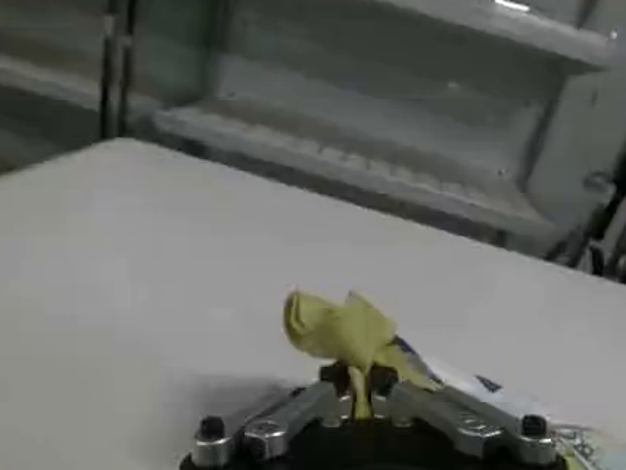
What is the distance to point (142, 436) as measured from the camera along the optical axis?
220 millimetres

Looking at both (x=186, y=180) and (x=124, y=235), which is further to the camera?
(x=186, y=180)

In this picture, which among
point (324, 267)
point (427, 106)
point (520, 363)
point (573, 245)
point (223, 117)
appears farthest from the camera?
point (427, 106)

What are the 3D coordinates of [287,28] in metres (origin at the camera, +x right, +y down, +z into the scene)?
(-0.065, -0.549, 1.320)

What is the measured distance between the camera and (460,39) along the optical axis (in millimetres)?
1282

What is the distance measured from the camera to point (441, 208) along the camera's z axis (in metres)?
1.043

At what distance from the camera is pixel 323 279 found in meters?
0.407

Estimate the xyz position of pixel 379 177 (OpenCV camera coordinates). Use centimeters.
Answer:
(14.3, -12.2, 104.6)

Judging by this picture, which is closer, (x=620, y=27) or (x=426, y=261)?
(x=426, y=261)

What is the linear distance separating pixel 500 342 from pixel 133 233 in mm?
309

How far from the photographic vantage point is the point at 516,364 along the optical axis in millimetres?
360

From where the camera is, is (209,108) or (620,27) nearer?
(620,27)

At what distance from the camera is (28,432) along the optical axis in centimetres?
20.8

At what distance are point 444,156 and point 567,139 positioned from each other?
0.347 m

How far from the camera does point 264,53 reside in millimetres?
1346

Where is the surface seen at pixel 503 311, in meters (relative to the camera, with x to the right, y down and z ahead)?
(0.175, 0.070, 0.438)

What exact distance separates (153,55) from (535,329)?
917 millimetres

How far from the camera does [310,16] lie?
1304 millimetres

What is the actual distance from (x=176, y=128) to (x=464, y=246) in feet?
2.396

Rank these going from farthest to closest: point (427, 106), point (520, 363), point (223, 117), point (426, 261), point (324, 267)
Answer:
point (427, 106) → point (223, 117) → point (426, 261) → point (324, 267) → point (520, 363)

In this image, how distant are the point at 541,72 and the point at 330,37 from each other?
566 millimetres

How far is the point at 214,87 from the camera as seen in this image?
1.384m

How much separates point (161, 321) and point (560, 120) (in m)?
1.176
